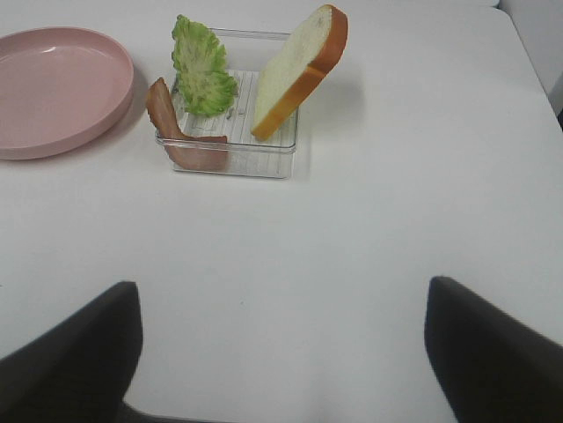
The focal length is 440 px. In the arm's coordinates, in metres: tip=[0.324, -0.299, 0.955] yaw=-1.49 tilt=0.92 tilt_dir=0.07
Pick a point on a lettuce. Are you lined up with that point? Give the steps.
Lettuce: at (203, 66)
Spot straight below the gripper: (271, 408)
Offset right in the picture: about -0.079 m
Offset up in the picture: about 0.354 m
Picture right, in the arm's axes = (cos(yaw), sin(yaw)) = (cos(-1.49), sin(-1.49)) = (0.081, -0.997)
Picture up, in the arm's axes = (-sin(yaw), cos(yaw)) = (0.997, 0.081)
Move = offset right * picture right + offset up * picture up = -0.079 * (0.081, -0.997) + 0.354 * (0.997, 0.081) = (0.347, 0.107) m
Goal = tip + move = (0.324, -0.299) + (0.347, 0.107) = (0.671, -0.192) m
Length of the move = sqrt(0.347^2 + 0.107^2) = 0.363 m
Lined up (within 0.02 m)? 0.363 >= 0.02, so no
